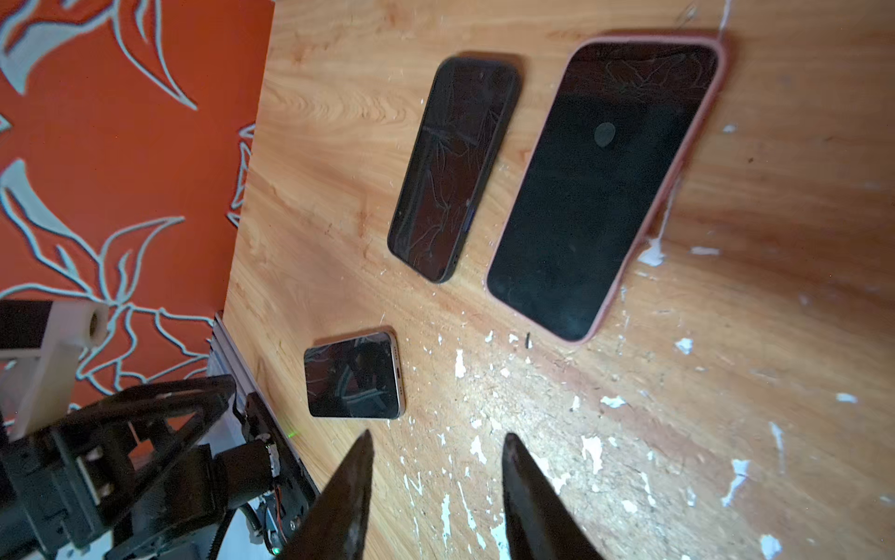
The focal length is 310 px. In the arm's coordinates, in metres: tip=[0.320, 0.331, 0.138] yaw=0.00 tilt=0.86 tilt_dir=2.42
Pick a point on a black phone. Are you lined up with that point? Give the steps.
Black phone: pixel (352, 372)
Where the gripper would land, going straight down: (568, 371)
Gap right in the picture ≈ -0.202 m
Gap up in the picture ≈ -0.029 m
Picture right, in the arm's axes = (cos(yaw), sin(yaw)) = (cos(0.00), sin(0.00)) = (1.000, 0.000)
Picture up, in the arm's axes = (-sin(yaw), cos(yaw)) = (0.000, 1.000)
Move = gap right × picture right + gap up × picture up = -0.202 × (1.000, 0.000) + (-0.029) × (0.000, 1.000) = (-0.202, -0.029) m
New position = tip + move = (0.320, 0.331) + (-0.202, -0.029) = (0.118, 0.302) m
Length of the move = √((-0.202)² + (-0.029)²) = 0.204 m
Lined up (within 0.02 m)? 0.204 ≥ 0.02, so no
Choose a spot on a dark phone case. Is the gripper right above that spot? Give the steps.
Dark phone case: pixel (415, 183)
Where the gripper would land, going straight down: (568, 371)
Gap right in the picture ≈ -0.113 m
Gap up in the picture ≈ 0.127 m
Picture right, in the arm's axes = (cos(yaw), sin(yaw)) = (cos(0.00), sin(0.00)) = (1.000, 0.000)
Picture up, in the arm's axes = (-sin(yaw), cos(yaw)) = (0.000, 1.000)
Move = gap right × picture right + gap up × picture up = -0.113 × (1.000, 0.000) + 0.127 × (0.000, 1.000) = (-0.113, 0.127) m
New position = tip + move = (0.320, 0.331) + (-0.113, 0.127) = (0.207, 0.458) m
Length of the move = √((-0.113)² + 0.127²) = 0.170 m
Lined up (within 0.02 m)? 0.170 ≥ 0.02, so no
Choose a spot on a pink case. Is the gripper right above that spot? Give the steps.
Pink case: pixel (650, 38)
Where the gripper would land, going straight down: (568, 371)
Gap right in the picture ≈ 0.049 m
Gap up in the picture ≈ 0.161 m
Picture right, in the arm's axes = (cos(yaw), sin(yaw)) = (cos(0.00), sin(0.00)) = (1.000, 0.000)
Picture up, in the arm's axes = (-sin(yaw), cos(yaw)) = (0.000, 1.000)
Move = gap right × picture right + gap up × picture up = 0.049 × (1.000, 0.000) + 0.161 × (0.000, 1.000) = (0.049, 0.161) m
New position = tip + move = (0.320, 0.331) + (0.049, 0.161) = (0.369, 0.492) m
Length of the move = √(0.049² + 0.161²) = 0.168 m
Lined up (within 0.02 m)? 0.168 ≥ 0.02, so no
